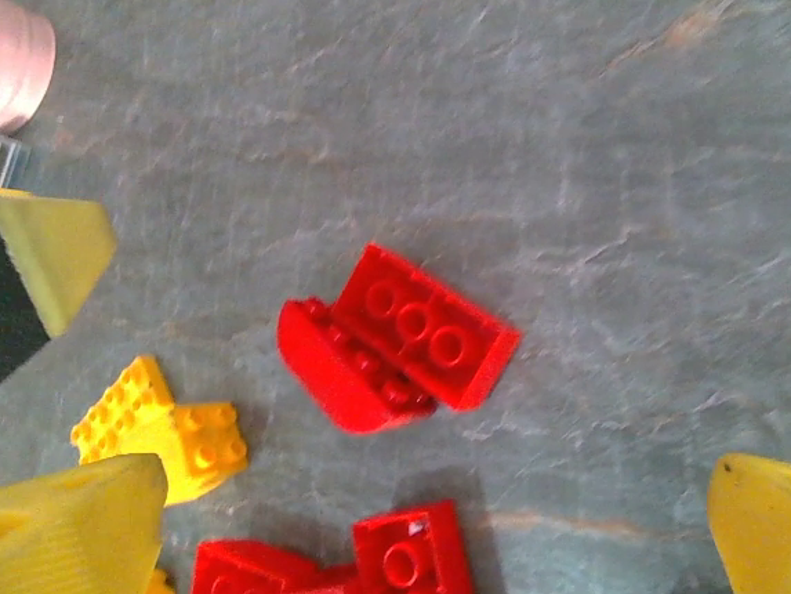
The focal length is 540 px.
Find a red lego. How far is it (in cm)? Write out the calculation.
Position in the image: (413, 571)
Endpoints: (361, 577), (465, 555)
Apparent size = √((465 - 361)² + (577 - 555)²) = 106 px
Actual size ≈ 3.6 cm
Distance from the camera = focal length × actual size / apparent size = 540 × 3.6 / 106 = 18.3 cm
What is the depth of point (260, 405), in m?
0.24
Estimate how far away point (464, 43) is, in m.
0.22
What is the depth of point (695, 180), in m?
0.17
